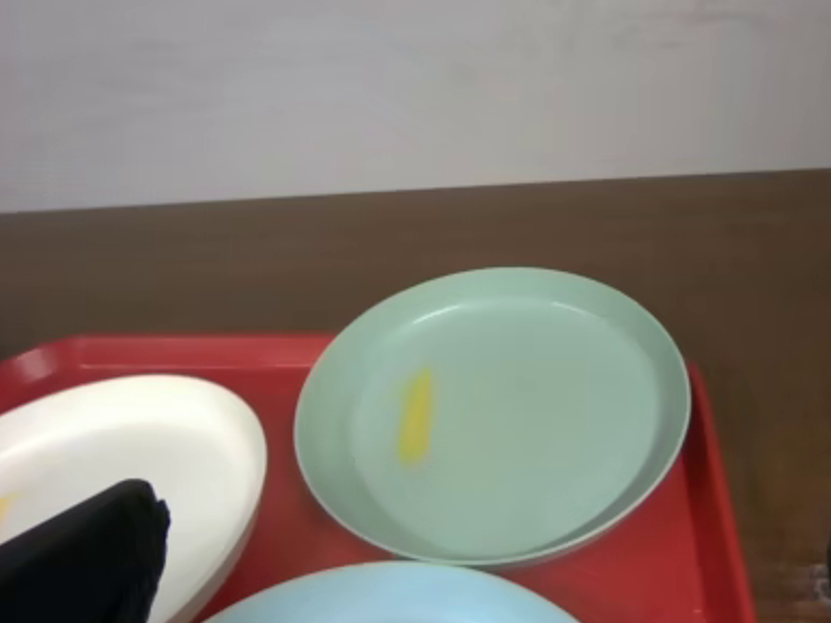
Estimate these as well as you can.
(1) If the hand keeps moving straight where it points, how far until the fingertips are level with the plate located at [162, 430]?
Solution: roughly 21.9 centimetres
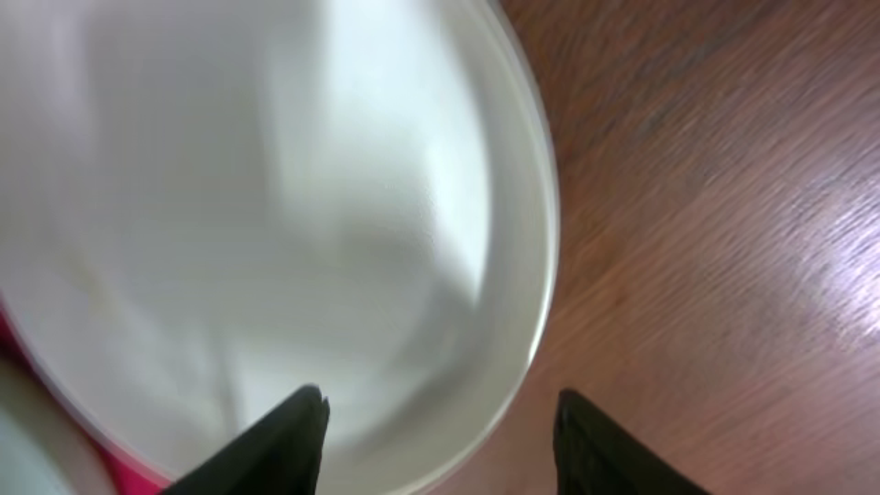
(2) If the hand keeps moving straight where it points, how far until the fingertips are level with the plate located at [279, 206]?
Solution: roughly 5.8 centimetres
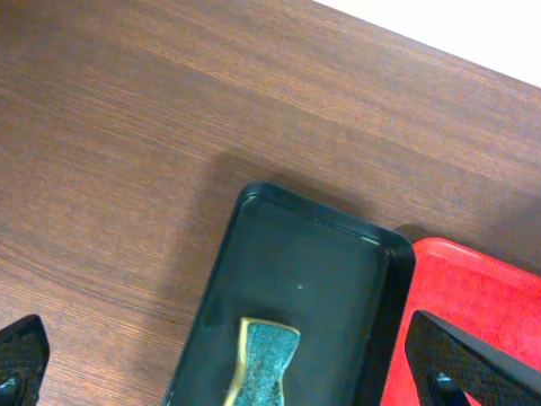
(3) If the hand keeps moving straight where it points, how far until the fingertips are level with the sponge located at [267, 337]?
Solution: roughly 18.0 centimetres
